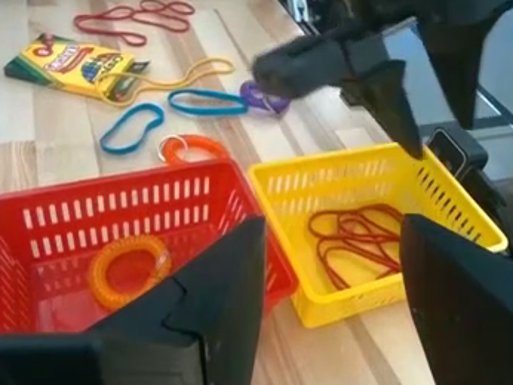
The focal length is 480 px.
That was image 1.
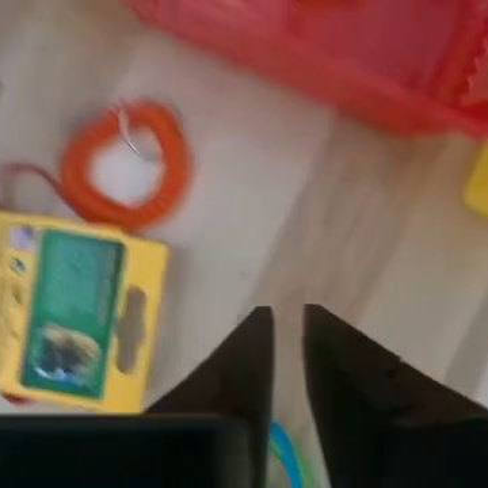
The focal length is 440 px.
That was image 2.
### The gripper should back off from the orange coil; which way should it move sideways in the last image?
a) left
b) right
b

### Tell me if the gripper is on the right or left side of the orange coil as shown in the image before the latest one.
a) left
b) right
b

